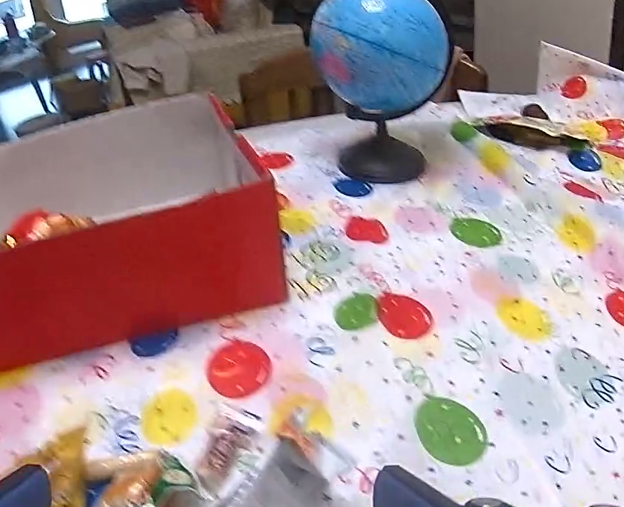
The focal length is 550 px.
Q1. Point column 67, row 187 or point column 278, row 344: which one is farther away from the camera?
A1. point column 67, row 187

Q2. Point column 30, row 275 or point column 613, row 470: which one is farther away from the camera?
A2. point column 30, row 275

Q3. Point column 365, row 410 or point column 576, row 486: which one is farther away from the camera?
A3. point column 365, row 410

